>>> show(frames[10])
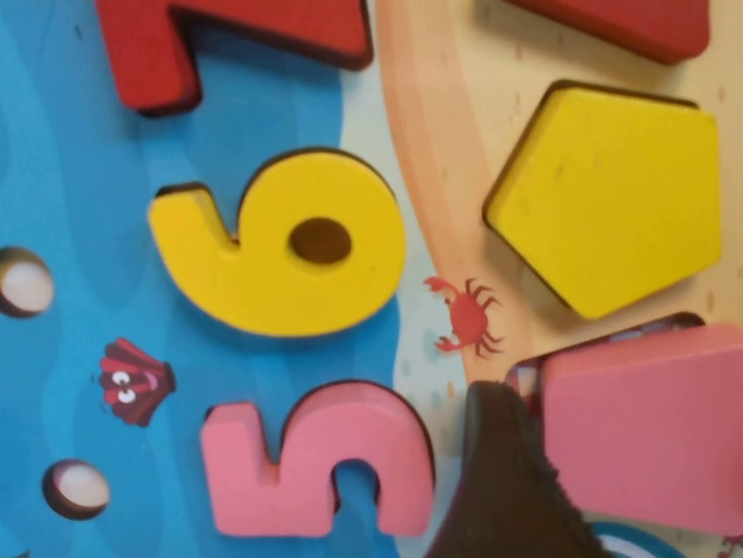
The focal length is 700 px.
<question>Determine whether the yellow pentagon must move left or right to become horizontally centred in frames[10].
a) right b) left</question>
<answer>b) left</answer>
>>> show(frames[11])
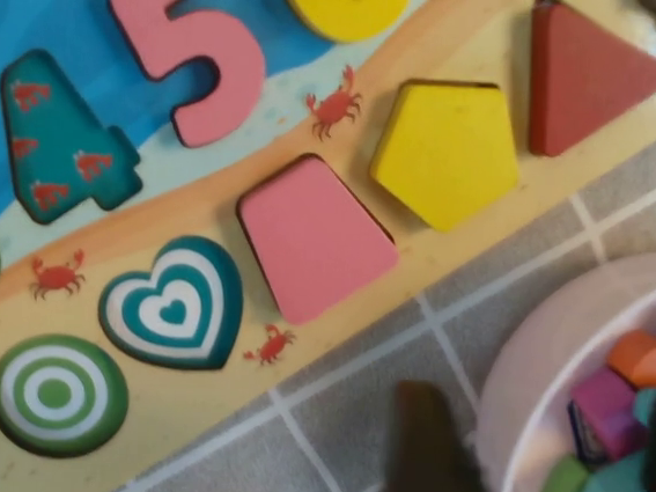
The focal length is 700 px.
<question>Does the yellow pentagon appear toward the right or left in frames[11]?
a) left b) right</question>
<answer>b) right</answer>
